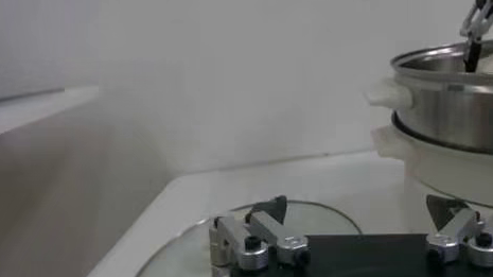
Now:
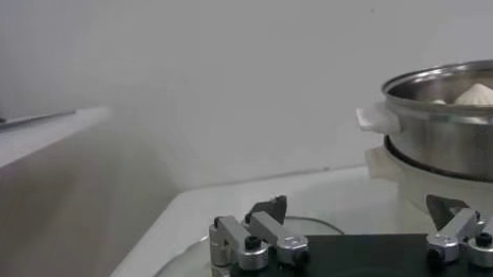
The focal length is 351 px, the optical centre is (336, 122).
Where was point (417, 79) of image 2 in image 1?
[426, 57]
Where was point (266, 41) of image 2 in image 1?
[266, 21]
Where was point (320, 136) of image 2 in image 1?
[321, 120]
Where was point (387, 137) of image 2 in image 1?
[395, 115]
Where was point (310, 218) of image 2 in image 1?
[311, 202]
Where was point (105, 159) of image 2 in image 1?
[98, 142]
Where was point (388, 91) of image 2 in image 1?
[398, 65]
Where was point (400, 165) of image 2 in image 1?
[410, 141]
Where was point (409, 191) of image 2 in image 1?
[420, 168]
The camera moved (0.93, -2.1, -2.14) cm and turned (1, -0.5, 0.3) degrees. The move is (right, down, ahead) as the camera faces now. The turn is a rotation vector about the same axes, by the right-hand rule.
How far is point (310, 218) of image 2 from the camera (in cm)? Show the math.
In image 1: (311, 202)
Lens distortion: small
Without the rotation = (311, 202) rotated by (-1, 0.5, -0.3) degrees = (314, 209)
Disparity in y = 209 − 218 = -9 px, too small to triangulate
Depth by eye ≈ 57.2 cm
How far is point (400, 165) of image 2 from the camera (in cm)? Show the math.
In image 1: (410, 141)
Lens distortion: small
Without the rotation = (410, 141) rotated by (-1, 0.5, -0.3) degrees = (413, 147)
Disparity in y = 147 − 165 = -18 px
Pixels from centre = 147 − 122 = 25 px
Depth = (focal length × move down − pixels from centre × move ahead) ÷ disparity = (351 × (-2.1) − 25 × (-2.14)) ÷ (-18) = (-737.1 − (-53.5)) ÷ (-18) = -683.6 ÷ (-18) = 38.0 cm
